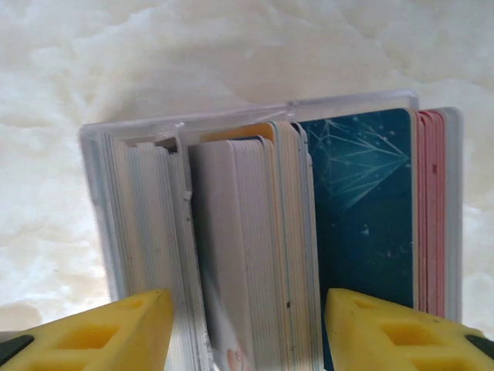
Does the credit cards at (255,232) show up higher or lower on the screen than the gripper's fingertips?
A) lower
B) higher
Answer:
B)
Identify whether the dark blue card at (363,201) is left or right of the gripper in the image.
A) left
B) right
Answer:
B)
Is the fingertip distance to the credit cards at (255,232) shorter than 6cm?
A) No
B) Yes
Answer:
B)
